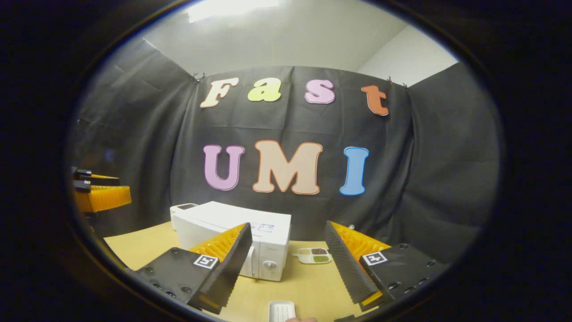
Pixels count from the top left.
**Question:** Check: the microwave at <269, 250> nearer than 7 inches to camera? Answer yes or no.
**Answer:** no

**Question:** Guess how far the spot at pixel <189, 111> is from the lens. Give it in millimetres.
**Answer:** ~846 millimetres

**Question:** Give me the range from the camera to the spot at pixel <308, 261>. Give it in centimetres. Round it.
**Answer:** ~51 centimetres

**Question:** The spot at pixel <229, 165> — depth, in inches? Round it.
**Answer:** ~32 inches

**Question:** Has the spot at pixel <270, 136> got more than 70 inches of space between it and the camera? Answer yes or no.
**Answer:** no

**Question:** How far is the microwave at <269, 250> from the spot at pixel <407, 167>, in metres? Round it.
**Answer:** ~0.93 metres

